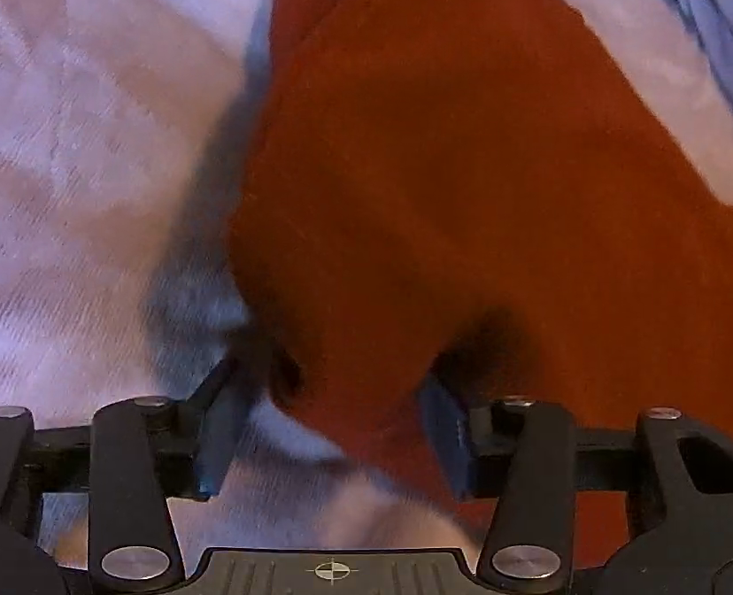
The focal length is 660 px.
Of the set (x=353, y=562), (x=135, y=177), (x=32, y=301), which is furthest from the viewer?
(x=135, y=177)

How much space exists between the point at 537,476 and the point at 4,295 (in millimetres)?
116

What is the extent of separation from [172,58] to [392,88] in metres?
0.065

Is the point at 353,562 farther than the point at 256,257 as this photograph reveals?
No

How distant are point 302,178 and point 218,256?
0.033 meters

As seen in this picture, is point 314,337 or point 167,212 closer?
point 314,337

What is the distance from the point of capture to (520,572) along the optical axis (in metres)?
0.065

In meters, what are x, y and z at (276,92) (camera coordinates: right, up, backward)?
(-0.024, 0.056, -0.173)

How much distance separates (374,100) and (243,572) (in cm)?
14.3

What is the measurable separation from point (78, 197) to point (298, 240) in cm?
5.6

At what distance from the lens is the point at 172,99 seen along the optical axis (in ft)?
0.573

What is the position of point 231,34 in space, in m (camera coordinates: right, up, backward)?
(-0.043, 0.082, -0.195)

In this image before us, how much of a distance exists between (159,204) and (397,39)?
0.296ft

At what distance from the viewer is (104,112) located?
0.161 meters

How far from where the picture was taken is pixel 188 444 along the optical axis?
0.327 feet

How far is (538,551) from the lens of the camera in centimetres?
6.8

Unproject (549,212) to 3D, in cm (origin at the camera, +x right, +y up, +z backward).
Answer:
(6.1, 2.7, -21.5)

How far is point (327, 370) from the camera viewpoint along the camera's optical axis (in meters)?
0.142

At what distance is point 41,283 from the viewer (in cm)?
13.9

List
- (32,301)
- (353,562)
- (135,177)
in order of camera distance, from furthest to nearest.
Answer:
(135,177), (32,301), (353,562)

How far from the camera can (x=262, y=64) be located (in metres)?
0.198

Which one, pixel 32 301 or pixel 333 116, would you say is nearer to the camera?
pixel 32 301

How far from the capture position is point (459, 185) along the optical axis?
0.195m
